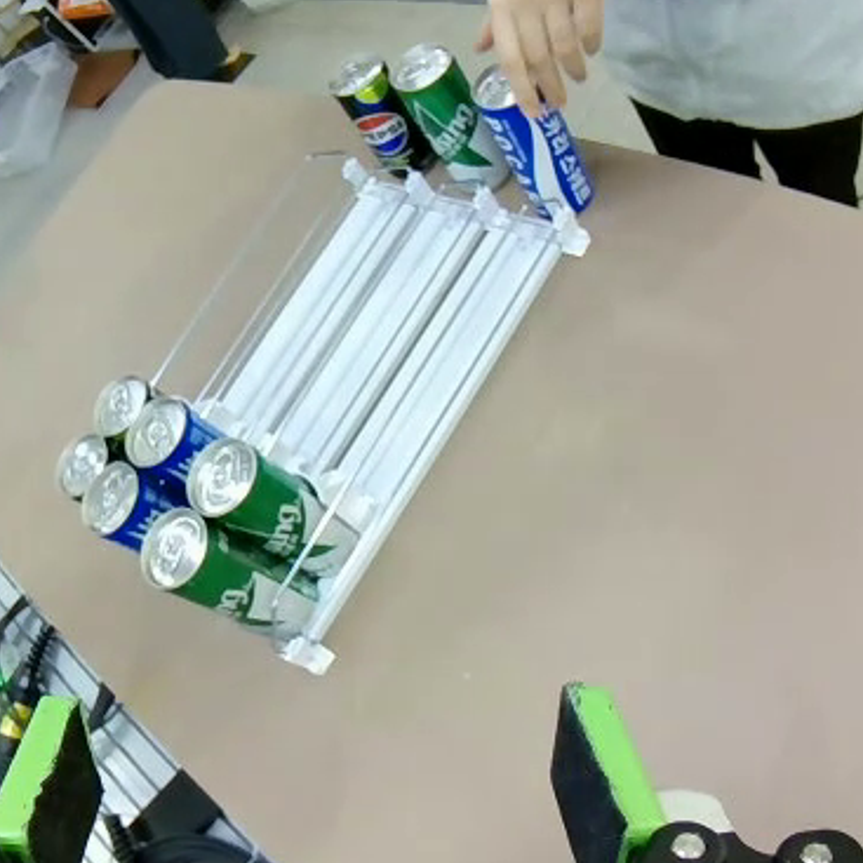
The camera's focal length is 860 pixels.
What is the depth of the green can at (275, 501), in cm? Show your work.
True size ≈ 4.8 cm
Edge pixels: (251, 541), (292, 475)
Apparent size = √((292 - 251)² + (541 - 475)²) = 78 px
Distance from the camera = focal length × true size / apparent size = 860 × 4.8 / 78 = 52.9 cm
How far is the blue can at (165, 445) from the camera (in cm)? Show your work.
True size ≈ 4.8 cm
Edge pixels: (147, 469), (192, 412)
Apparent size = √((192 - 147)² + (469 - 412)²) = 73 px
Distance from the camera = focal length × true size / apparent size = 860 × 4.8 / 73 = 56.5 cm
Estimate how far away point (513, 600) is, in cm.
53.7
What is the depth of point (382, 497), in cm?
61.3
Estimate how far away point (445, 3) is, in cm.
224.8
